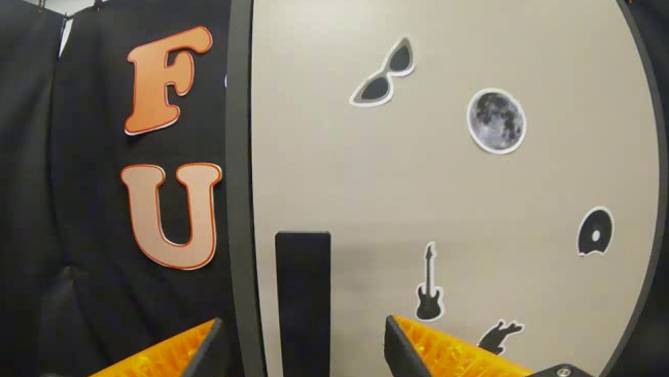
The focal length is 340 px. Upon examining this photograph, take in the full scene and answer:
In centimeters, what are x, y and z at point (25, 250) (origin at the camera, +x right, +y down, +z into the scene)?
(-87.6, 21.4, 64.4)

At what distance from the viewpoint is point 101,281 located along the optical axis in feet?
2.530

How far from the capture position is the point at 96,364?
72.6cm

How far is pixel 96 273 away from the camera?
0.770 meters

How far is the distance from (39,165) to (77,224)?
0.810 ft

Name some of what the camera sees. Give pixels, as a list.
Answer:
- black upright handle (303, 314)

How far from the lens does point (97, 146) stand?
772 millimetres

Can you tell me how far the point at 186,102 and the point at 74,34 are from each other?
0.609 metres

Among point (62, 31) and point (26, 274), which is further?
point (62, 31)

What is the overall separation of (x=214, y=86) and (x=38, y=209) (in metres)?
0.681

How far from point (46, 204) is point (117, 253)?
0.301 metres

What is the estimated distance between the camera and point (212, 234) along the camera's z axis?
30.47 inches

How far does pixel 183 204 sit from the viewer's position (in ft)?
2.542

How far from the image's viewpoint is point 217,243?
775mm

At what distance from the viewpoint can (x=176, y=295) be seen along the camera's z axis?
785 millimetres

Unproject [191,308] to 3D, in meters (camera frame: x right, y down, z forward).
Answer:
(-0.370, 0.369, 0.785)
